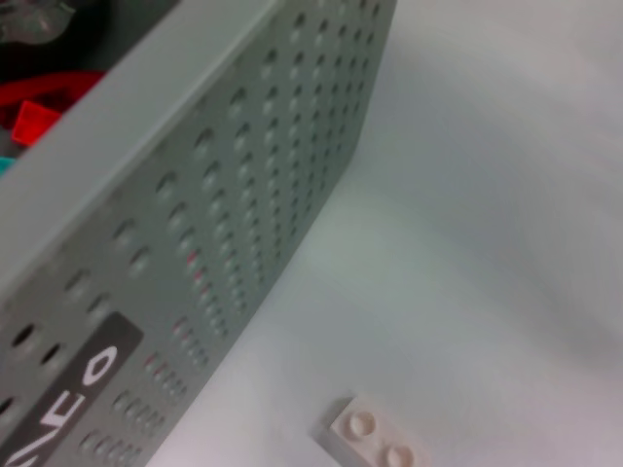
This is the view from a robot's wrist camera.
the black label at column 58, row 403 further than 6 inches from cam
Return a boolean. Answer: false
Quick one: depth of point column 317, row 151? No need to be exact. Say it as you would aloud. Answer: seven inches
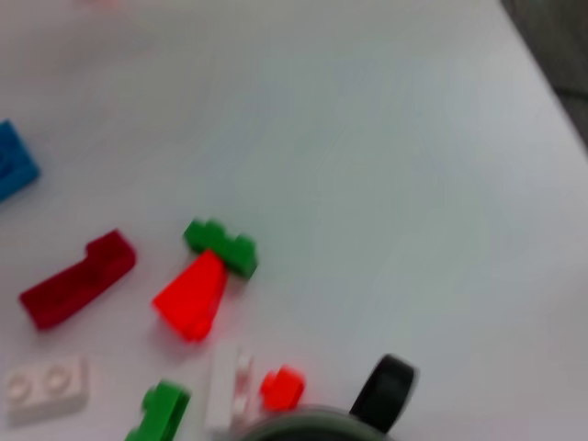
point column 344, row 58 further than 8.8 inches from cam
Return a boolean. Answer: true
Quick one: depth of point column 503, row 93? No need to be exact. Say it as you would aloud. Answer: eleven inches
